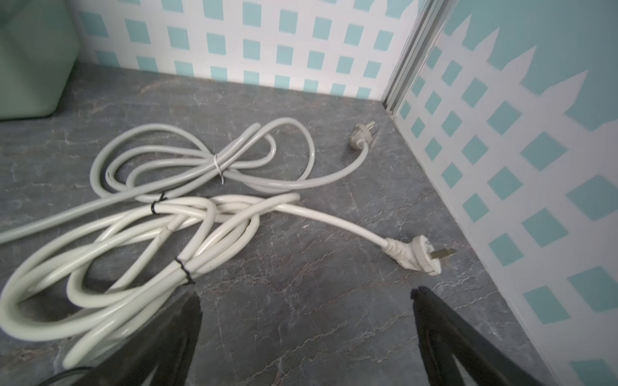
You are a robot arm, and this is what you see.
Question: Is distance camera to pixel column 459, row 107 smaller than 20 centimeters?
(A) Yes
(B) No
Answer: B

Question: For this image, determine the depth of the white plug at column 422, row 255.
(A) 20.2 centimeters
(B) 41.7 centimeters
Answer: A

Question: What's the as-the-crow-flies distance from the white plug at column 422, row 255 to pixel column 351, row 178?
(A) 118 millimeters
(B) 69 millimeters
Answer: A

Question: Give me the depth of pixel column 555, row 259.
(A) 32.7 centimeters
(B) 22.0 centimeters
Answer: B

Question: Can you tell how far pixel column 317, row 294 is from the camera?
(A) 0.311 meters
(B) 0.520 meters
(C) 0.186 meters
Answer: C

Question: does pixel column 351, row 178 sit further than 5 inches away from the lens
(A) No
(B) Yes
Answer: B

